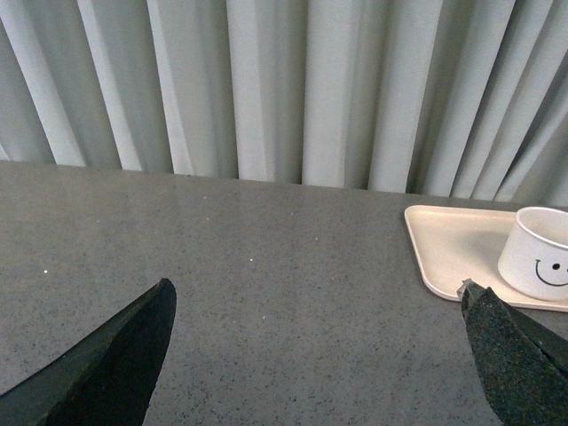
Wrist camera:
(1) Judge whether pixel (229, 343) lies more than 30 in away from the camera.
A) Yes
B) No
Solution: B
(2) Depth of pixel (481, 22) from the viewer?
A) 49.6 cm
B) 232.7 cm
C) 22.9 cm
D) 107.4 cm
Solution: A
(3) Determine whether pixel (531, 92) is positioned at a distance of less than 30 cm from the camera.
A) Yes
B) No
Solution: B
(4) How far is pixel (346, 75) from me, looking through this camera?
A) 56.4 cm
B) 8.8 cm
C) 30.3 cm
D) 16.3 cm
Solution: A
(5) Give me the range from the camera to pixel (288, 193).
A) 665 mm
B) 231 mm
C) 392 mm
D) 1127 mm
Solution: A
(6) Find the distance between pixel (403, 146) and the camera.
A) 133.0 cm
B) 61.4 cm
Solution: B
